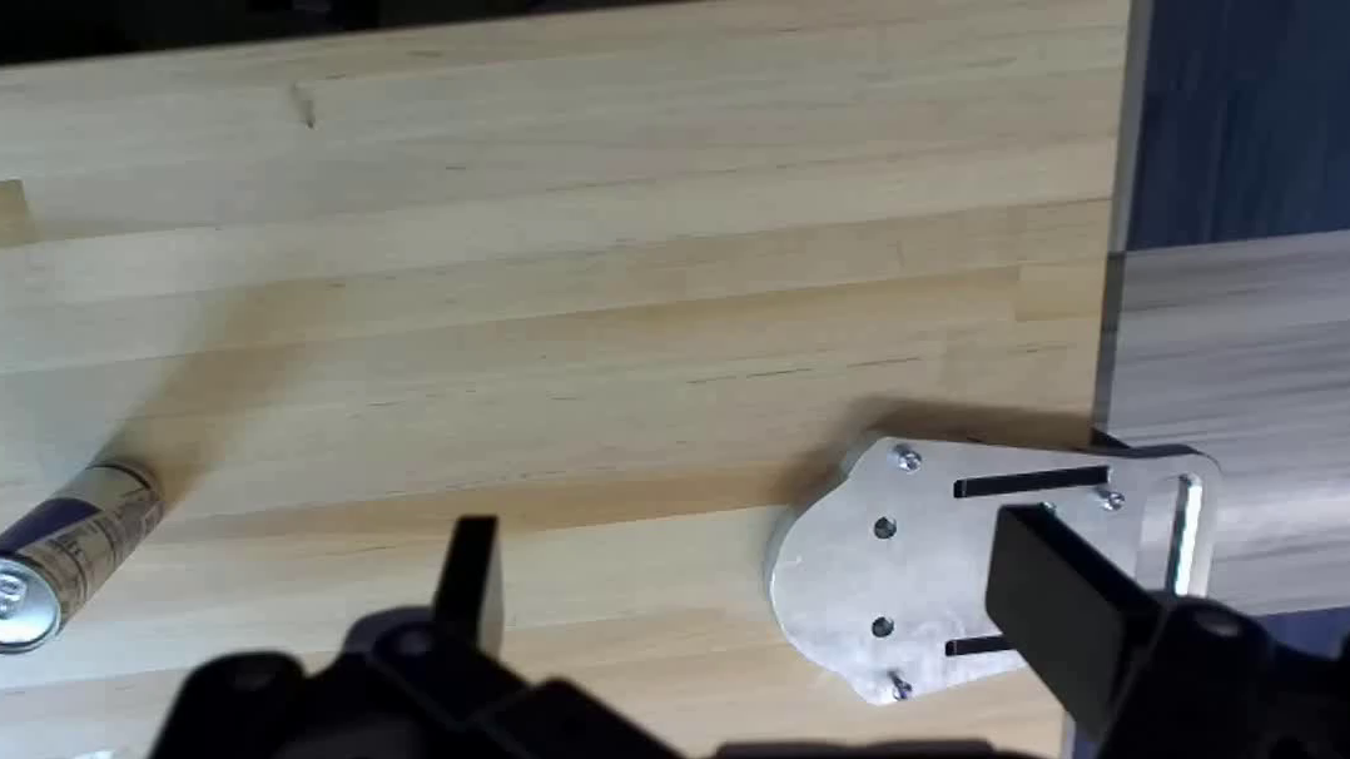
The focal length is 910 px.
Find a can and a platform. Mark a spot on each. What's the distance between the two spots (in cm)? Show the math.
Can: pixel (56, 552), depth ≈ 43.8 cm
Platform: pixel (968, 564), depth ≈ 57.5 cm
Difference in the image plane ≈ 49.7 cm
Depth difference = 57.5 - 43.8 = 13.7 cm
Total distance = √(difference in the image plane² + depth difference²) = √(49.7² + 13.7²) = 51.6 cm
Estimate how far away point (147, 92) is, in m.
0.48
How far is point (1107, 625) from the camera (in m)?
0.12
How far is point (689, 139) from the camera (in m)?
0.50
